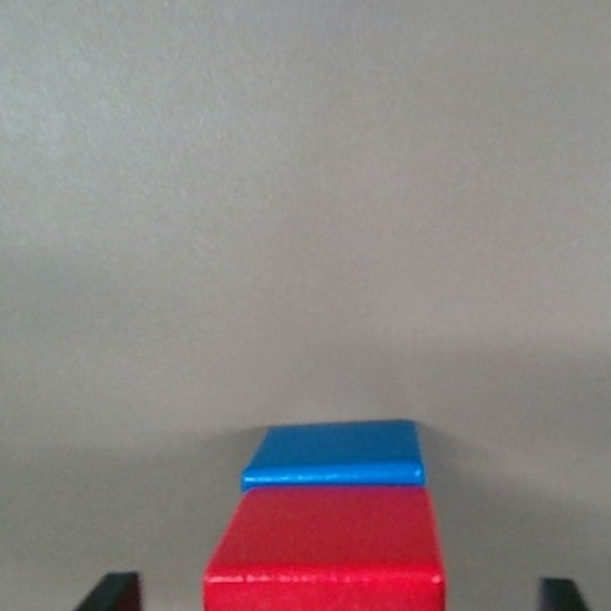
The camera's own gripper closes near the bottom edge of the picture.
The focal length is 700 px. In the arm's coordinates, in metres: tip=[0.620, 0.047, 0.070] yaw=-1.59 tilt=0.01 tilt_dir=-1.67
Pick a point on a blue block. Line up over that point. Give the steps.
Blue block: at (339, 453)
Where the gripper would land: (347, 597)
Offset right in the image ≈ -0.003 m
Offset up in the image ≈ 0.025 m
Image right, in the arm's axes = (cos(yaw), sin(yaw)) = (cos(-1.59), sin(-1.59)) = (-0.019, -1.000)
Image up, in the arm's axes = (-sin(yaw), cos(yaw)) = (1.000, -0.019)
Move = offset right × image right + offset up × image up = -0.003 × (-0.019, -1.000) + 0.025 × (1.000, -0.019) = (0.025, 0.003) m
Target = tip + move = (0.620, 0.047) + (0.025, 0.003) = (0.645, 0.050) m
Distance to move = √(0.025² + 0.003²) = 0.025 m
Lined up to begin with (within 0.02 m)? 0.025 ≥ 0.02, so no
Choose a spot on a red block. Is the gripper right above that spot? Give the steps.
Red block: at (323, 575)
Where the gripper would land: (347, 597)
Offset right in the image ≈ -0.003 m
Offset up in the image ≈ 0.019 m
Image right, in the arm's axes = (cos(yaw), sin(yaw)) = (cos(-1.59), sin(-1.59)) = (-0.019, -1.000)
Image up, in the arm's axes = (-sin(yaw), cos(yaw)) = (1.000, -0.019)
Move = offset right × image right + offset up × image up = -0.003 × (-0.019, -1.000) + 0.019 × (1.000, -0.019) = (0.019, 0.003) m
Target = tip + move = (0.620, 0.047) + (0.019, 0.003) = (0.639, 0.050) m
Distance to move = √(0.019² + 0.003²) = 0.019 m
Lined up (within 0.02 m)? 0.019 < 0.02, so yes
